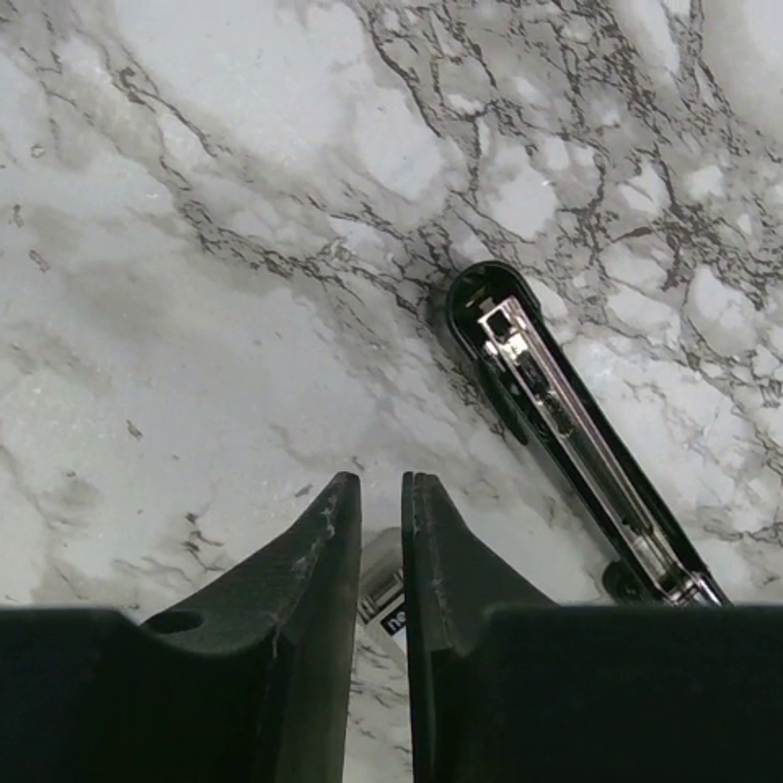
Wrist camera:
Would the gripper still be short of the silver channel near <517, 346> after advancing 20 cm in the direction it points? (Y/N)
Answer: N
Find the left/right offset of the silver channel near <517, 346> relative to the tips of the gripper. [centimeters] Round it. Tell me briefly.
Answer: Looks like 4 cm to the right.
